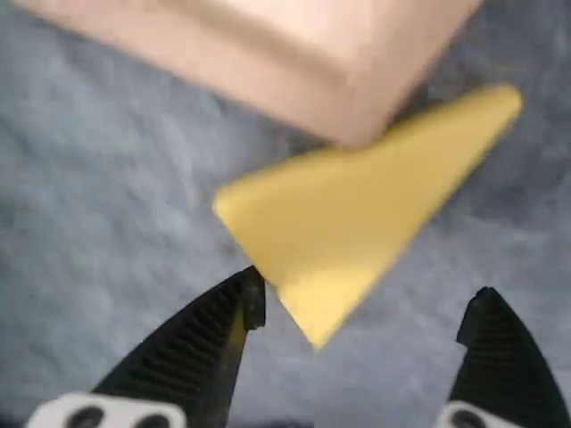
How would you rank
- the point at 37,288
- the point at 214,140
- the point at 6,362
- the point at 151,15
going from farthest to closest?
the point at 6,362
the point at 37,288
the point at 214,140
the point at 151,15

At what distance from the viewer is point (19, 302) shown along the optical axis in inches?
5.20

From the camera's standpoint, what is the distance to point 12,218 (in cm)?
10.7

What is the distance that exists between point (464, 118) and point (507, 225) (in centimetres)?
4.8

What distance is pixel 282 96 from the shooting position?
0.256 ft

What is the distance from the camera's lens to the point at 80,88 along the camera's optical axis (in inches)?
3.28

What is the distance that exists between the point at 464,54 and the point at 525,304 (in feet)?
0.31

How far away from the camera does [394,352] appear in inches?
6.17

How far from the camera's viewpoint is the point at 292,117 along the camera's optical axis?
81 mm

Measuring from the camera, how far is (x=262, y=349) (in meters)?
0.15

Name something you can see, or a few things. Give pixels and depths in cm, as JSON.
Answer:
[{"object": "yellow triangle", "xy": [357, 205], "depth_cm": 9.3}]

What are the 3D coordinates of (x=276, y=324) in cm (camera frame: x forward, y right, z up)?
(14.3, -0.6, -3.9)

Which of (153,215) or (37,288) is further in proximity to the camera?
(37,288)

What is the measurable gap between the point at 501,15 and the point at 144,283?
0.379 ft

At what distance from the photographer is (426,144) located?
0.270 feet

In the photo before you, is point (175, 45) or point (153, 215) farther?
point (153, 215)

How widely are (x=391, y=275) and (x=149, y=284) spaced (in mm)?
76

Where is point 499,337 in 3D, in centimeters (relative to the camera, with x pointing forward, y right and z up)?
(9.5, 4.8, -2.9)
